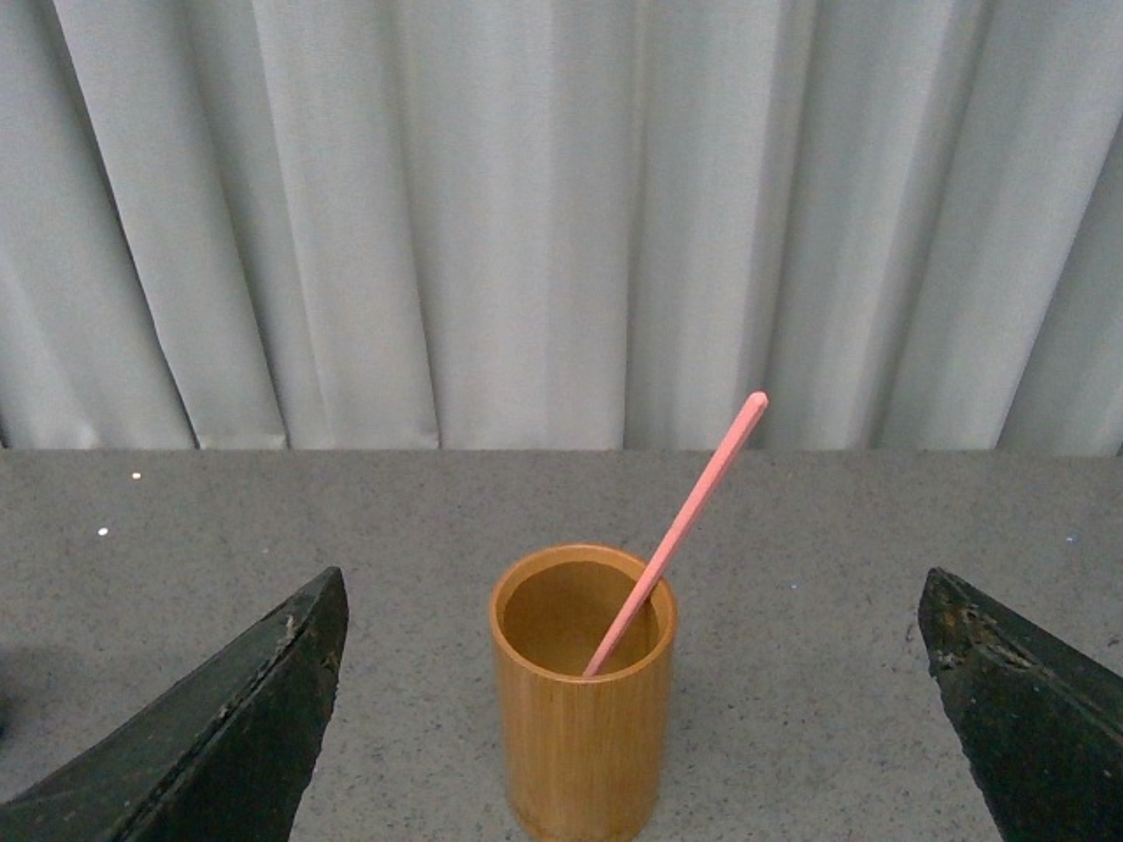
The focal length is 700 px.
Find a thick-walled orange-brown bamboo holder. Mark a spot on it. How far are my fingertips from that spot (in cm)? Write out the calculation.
Where the fingertips would meet: pixel (617, 586), depth: about 10.0 cm
Thick-walled orange-brown bamboo holder: pixel (583, 746), depth: about 28.7 cm
Ahead = object depth - fingertip depth = 28.7 - 10.0 = 18.7 cm
Right of the fingertips: about 0.1 cm
Down from the fingertips: about 10.8 cm
Total distance = sqrt(ahead^2 + right^2 + down^2) = sqrt(18.7^2 + 0.1^2 + 10.8^2) = 21.6 cm
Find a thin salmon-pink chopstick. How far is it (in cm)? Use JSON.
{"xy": [690, 513], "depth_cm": 30.0}
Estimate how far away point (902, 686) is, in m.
0.415
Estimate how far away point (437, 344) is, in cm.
60.9
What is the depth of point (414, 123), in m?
0.521
